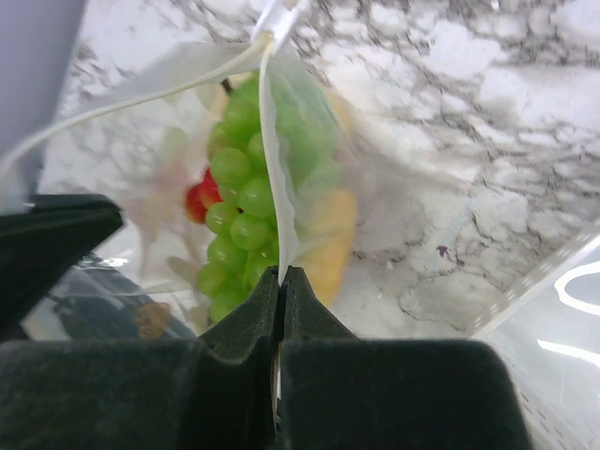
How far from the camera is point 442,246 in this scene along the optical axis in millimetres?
304

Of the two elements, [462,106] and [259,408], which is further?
[462,106]

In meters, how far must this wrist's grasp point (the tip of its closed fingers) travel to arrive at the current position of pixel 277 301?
0.04

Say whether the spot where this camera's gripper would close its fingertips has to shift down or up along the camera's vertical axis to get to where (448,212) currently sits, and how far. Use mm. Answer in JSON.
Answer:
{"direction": "up", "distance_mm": 32}

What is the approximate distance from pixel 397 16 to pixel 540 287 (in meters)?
0.25

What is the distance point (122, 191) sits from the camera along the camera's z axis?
452 millimetres

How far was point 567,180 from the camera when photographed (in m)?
0.27

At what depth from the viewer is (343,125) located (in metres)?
0.33

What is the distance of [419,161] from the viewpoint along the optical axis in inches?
12.19

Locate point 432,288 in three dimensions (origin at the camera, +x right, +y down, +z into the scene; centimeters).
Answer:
(10.9, 5.1, 30.9)

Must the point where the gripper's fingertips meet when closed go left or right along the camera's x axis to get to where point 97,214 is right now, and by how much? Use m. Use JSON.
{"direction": "left", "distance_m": 0.078}

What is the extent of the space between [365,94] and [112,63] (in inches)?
12.95

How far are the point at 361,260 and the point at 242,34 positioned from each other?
260 millimetres

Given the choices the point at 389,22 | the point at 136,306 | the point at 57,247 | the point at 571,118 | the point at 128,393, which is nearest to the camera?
the point at 128,393

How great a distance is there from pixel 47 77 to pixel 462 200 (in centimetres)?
57.1

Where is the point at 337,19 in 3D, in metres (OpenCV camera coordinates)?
(0.032, -0.191, 0.334)

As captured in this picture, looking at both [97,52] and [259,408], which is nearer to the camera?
[259,408]

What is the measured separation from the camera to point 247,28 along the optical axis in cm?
37.3

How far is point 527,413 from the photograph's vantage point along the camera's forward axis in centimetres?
27.9

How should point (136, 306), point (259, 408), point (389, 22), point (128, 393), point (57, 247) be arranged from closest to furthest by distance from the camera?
point (128, 393)
point (259, 408)
point (57, 247)
point (389, 22)
point (136, 306)

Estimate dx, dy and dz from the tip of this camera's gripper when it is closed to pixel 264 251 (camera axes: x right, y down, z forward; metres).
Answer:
(-0.016, -0.006, 0.065)

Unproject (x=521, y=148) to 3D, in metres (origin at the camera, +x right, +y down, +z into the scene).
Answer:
(0.168, -0.061, 0.279)

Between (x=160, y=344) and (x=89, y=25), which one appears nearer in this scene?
(x=160, y=344)

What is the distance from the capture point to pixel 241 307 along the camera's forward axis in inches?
3.87

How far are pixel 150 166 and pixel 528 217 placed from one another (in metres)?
0.39

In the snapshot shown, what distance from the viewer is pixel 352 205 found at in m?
0.33

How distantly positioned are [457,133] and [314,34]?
6.43 inches
